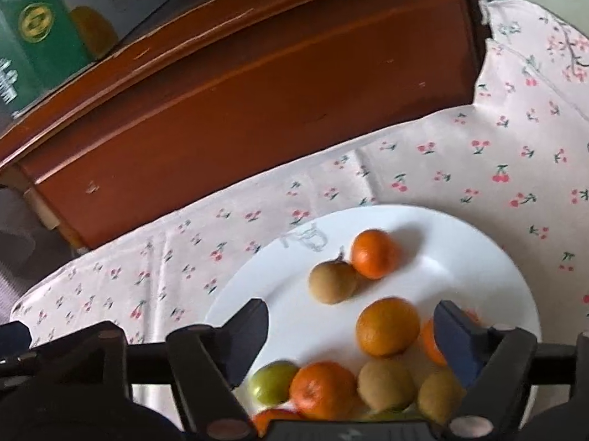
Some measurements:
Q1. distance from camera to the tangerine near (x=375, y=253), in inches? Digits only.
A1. 9.3

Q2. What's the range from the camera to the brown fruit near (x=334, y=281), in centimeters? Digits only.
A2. 23.7

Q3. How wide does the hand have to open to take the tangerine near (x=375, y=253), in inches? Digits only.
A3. 1.1

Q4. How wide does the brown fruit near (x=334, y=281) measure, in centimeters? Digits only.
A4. 3.0

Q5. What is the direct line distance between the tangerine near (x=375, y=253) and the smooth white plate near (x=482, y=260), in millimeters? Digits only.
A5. 62

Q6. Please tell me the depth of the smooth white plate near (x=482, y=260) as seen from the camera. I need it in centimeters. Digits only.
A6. 22.7

